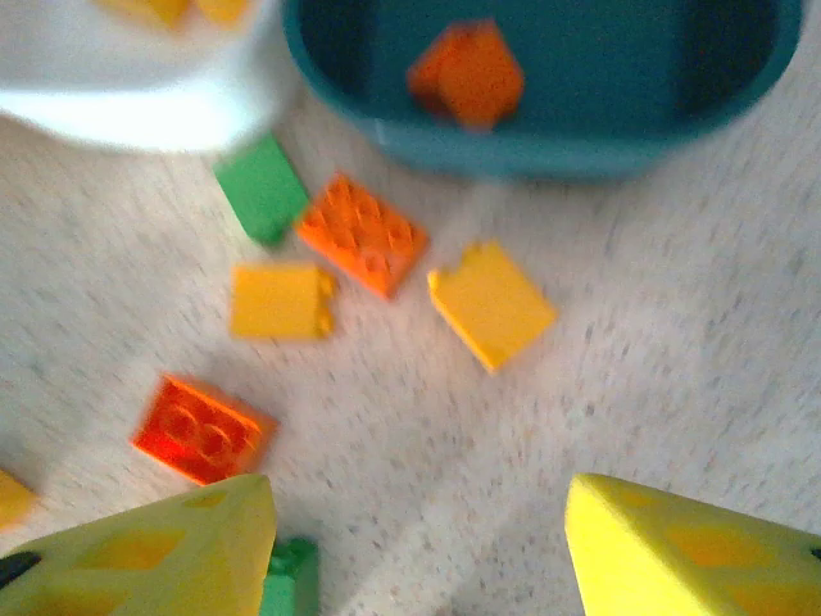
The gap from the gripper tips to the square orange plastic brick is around 13 centimeters.
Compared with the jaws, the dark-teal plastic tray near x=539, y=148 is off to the right.
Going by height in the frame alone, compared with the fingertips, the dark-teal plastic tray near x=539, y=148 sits higher.
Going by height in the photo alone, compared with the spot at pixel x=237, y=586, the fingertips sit higher.
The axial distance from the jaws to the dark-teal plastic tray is 9 centimeters.
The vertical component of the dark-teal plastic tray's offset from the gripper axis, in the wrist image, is 5 centimeters up.
